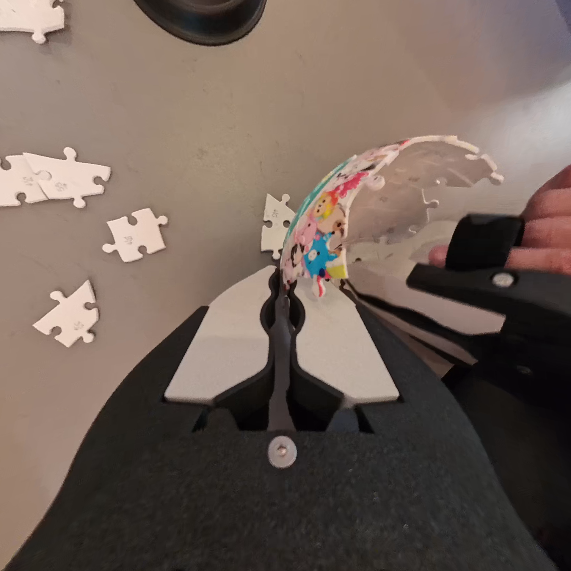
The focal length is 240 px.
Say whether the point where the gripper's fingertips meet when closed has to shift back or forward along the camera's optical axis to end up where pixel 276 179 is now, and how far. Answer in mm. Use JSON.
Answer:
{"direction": "forward", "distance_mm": 32}

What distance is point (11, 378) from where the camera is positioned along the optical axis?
0.478 feet

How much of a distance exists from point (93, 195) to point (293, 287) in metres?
0.141

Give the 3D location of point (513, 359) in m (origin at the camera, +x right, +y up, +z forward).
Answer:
(0.105, -0.034, 0.110)

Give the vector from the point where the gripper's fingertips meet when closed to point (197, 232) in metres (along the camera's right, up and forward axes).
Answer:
(-0.059, 0.027, 0.022)

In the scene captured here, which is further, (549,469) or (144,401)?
(549,469)

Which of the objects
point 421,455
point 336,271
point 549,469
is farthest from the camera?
point 549,469

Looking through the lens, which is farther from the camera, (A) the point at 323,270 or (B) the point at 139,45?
(B) the point at 139,45

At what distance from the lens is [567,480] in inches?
6.31

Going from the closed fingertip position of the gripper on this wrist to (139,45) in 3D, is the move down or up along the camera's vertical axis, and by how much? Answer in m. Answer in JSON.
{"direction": "up", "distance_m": 0.138}

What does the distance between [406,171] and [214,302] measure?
119mm

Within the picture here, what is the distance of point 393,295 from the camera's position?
13.7cm

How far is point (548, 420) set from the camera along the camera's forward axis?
0.186 meters

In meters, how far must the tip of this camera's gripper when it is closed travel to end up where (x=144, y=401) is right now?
0.097

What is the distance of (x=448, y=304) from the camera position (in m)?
0.112

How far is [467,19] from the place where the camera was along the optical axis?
0.659 feet

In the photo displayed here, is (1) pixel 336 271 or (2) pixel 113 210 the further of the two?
(2) pixel 113 210

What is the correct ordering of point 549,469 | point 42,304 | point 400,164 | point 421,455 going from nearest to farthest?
point 421,455
point 400,164
point 42,304
point 549,469

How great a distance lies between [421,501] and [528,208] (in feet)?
0.493

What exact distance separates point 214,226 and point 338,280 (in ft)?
0.337

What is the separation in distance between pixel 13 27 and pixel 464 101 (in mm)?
313

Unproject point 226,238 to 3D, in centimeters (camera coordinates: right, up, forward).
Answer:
(-4.2, 3.3, 17.0)

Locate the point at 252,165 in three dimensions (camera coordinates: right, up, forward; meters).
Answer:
(-0.024, 0.085, 0.170)

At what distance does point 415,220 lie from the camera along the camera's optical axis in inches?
6.68

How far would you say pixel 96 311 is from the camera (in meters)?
0.153

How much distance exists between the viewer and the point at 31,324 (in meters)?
0.146

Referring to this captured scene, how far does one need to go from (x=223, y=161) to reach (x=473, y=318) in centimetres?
17.2
